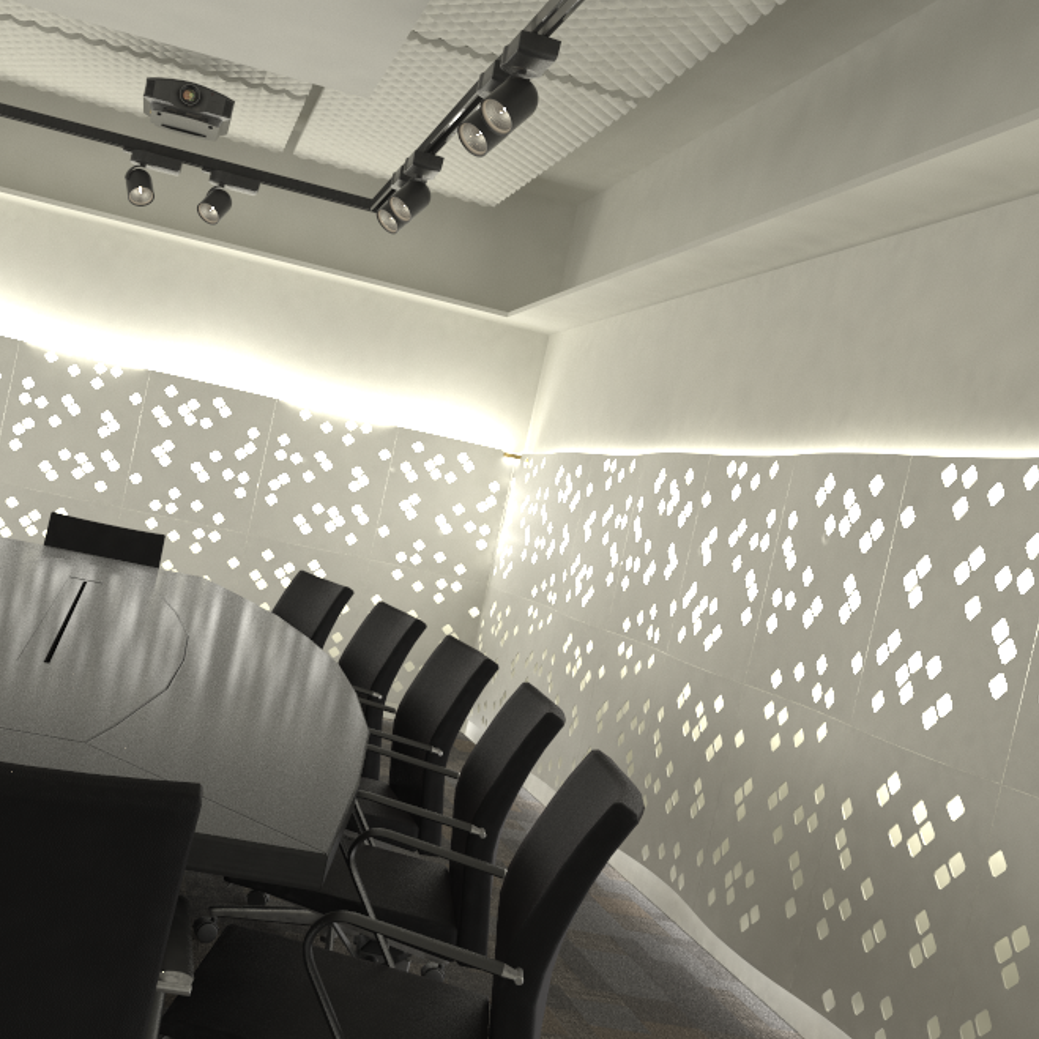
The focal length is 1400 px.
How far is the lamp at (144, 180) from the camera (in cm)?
492.7
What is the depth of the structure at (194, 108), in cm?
525.0
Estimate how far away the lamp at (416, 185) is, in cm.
418.4
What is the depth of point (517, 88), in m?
2.961
